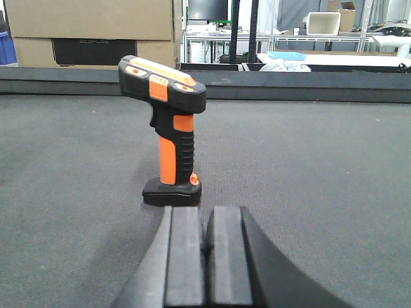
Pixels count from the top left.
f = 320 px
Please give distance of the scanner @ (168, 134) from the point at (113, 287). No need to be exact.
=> 0.18 meters
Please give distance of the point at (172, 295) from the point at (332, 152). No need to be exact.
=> 0.57 meters
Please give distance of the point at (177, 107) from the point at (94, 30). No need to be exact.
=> 0.71 meters
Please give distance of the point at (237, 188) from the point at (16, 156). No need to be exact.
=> 0.39 meters
